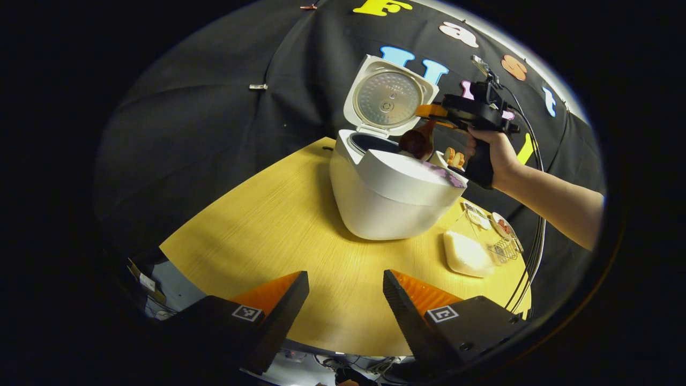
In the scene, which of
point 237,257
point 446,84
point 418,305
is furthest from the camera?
point 446,84

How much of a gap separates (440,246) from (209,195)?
930 mm

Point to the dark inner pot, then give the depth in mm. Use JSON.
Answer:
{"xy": [369, 141], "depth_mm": 435}

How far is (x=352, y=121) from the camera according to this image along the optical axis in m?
0.420

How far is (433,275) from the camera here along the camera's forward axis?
0.304 metres

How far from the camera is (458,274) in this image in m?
0.317

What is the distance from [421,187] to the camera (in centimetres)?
22.5

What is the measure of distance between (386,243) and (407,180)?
196mm

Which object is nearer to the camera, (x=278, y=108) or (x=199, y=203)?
(x=199, y=203)

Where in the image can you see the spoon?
(417, 141)

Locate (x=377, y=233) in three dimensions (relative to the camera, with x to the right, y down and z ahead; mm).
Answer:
(60, 75, 297)

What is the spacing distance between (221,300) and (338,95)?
2.720 ft

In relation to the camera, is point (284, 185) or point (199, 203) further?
point (199, 203)

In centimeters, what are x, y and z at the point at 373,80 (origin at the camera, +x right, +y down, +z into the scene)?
(7.6, -32.8, 33.1)

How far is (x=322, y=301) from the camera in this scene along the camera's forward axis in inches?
8.35

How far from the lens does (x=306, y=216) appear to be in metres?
0.349

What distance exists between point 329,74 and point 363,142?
50.3cm

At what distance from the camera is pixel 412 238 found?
1.277ft

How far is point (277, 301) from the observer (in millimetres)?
90

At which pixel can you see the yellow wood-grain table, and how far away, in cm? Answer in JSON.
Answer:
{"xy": [268, 231], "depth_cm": 28.6}
